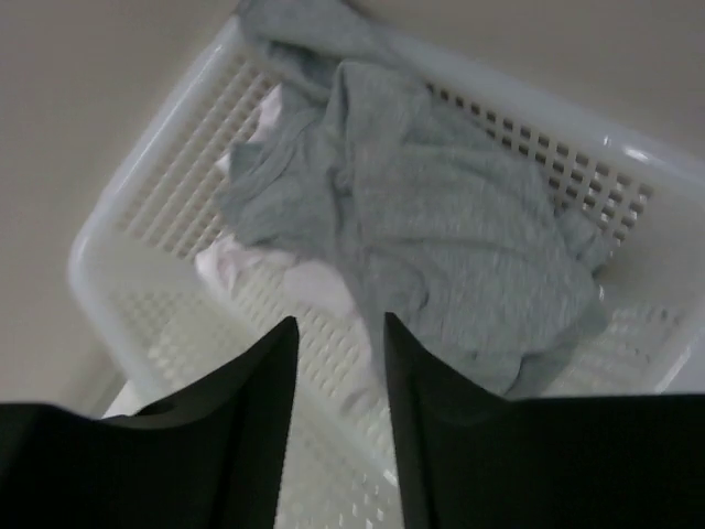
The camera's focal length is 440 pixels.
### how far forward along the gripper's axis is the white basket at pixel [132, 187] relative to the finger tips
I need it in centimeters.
17.0 centimeters

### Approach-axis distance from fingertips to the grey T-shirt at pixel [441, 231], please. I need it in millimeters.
91 millimeters

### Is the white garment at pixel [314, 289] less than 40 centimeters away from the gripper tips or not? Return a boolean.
True

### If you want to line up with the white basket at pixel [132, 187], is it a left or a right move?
Left

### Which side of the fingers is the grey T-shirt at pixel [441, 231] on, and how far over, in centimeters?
Right 5.4 centimeters

